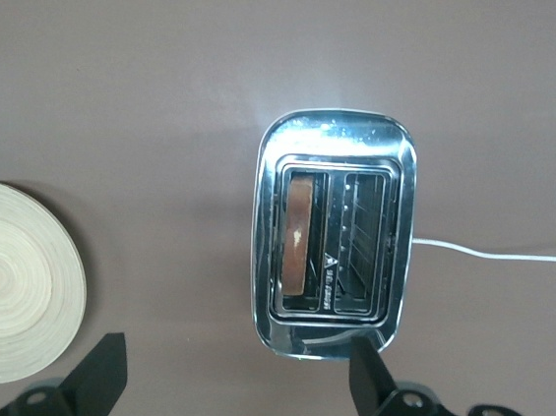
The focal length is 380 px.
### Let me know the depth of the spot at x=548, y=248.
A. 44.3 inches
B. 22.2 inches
B.

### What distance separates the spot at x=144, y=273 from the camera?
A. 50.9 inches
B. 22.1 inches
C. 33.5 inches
B.

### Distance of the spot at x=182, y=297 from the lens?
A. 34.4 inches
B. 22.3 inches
B.

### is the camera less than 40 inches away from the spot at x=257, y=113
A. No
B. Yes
B.

